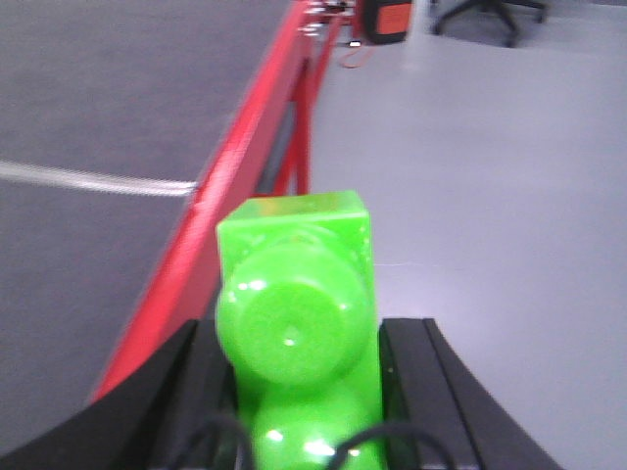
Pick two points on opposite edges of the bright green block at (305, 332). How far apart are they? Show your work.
True span: about 3.0 cm
Edges: (221, 338), (376, 327)
Apparent span = sqrt((376 - 221)^2 + (338 - 327)^2) = 155 px
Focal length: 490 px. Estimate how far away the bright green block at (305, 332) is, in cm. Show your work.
Depth = focal length * true span / apparent span = 490 * 3.0 / 155 = 9.5 cm
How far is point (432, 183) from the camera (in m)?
1.837
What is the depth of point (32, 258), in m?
0.567
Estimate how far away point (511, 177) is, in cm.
185.8
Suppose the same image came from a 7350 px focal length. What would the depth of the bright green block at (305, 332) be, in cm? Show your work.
Depth = focal length * true span / apparent span = 7350 * 3.0 / 155 = 142.3 cm
